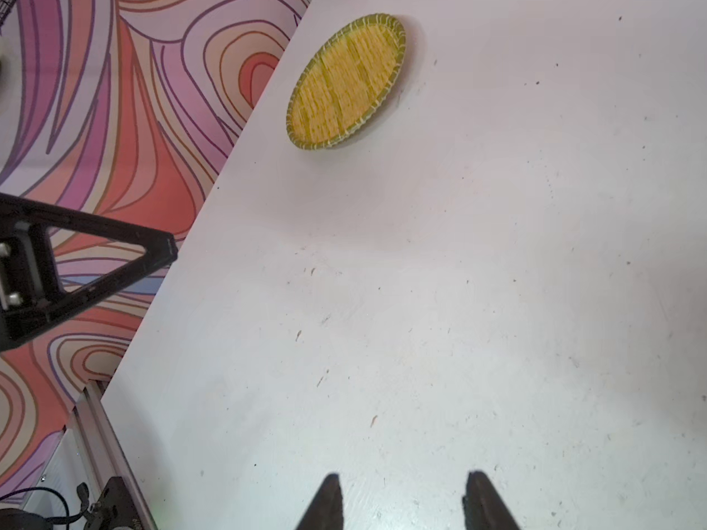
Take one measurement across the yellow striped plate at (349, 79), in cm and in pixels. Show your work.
Physical size ≈ 17.9 cm
Edge pixels: (295, 144), (398, 19)
Size in pixels = √((398 - 295)² + (144 - 19)²) = 162 px
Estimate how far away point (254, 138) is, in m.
0.566
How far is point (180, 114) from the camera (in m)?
0.580
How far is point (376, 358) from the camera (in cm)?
31.4
